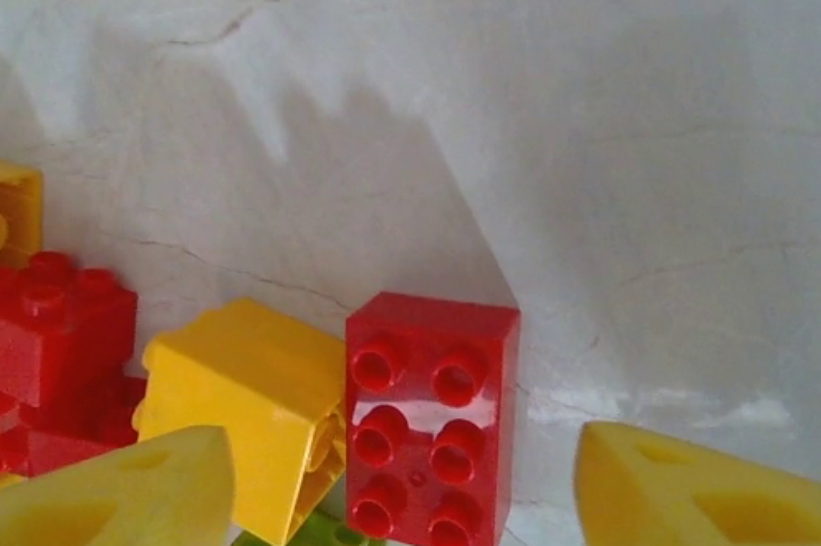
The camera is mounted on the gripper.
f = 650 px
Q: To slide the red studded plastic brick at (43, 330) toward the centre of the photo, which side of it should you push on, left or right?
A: Left.
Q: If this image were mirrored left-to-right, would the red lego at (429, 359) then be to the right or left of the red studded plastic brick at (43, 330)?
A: Left.
